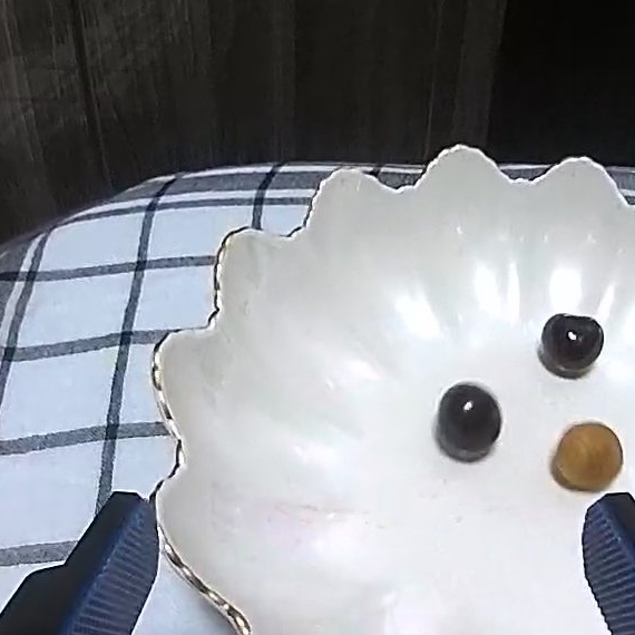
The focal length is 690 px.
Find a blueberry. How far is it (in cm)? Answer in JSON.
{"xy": [467, 427], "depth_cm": 26.1}
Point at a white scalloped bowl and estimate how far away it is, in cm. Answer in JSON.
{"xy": [406, 597], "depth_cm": 22.7}
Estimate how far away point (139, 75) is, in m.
0.439
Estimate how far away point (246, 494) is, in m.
0.228
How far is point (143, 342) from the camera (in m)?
0.312
